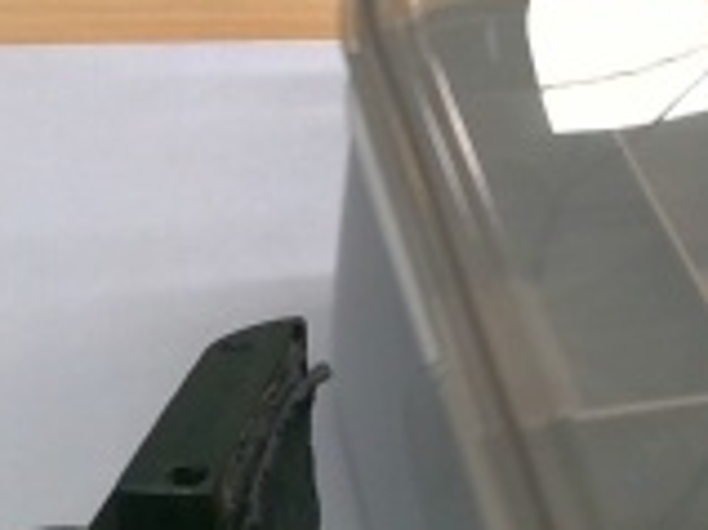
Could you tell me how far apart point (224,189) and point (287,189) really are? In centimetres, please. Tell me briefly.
About 1.6cm, straight-line.
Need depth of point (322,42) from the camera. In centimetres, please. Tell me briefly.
Close to 30.3cm.
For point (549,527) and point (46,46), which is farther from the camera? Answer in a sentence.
The farther one is point (46,46).
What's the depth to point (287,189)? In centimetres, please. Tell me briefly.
25.8cm from the camera.
